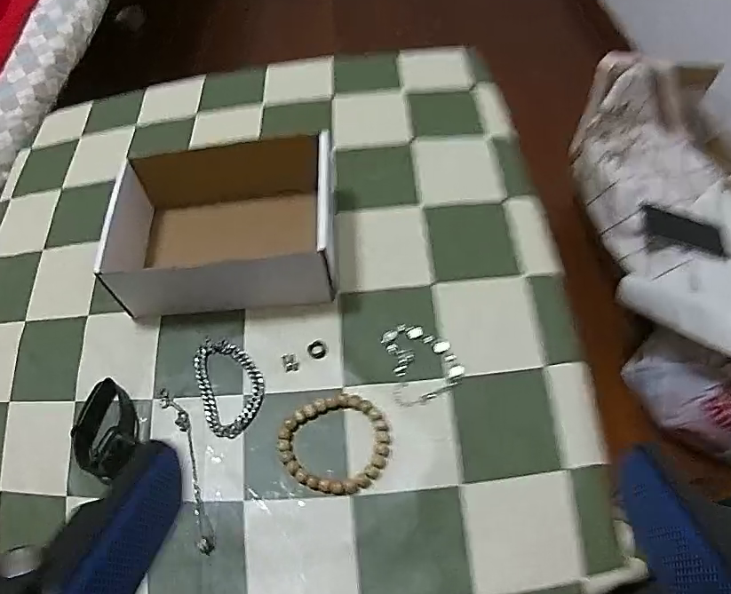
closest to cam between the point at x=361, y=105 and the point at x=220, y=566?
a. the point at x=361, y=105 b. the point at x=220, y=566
b

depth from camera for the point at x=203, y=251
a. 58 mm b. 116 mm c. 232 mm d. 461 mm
d

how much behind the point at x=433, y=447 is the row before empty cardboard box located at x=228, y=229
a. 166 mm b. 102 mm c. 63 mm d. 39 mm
b

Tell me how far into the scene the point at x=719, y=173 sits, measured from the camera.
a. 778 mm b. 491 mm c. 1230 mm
a

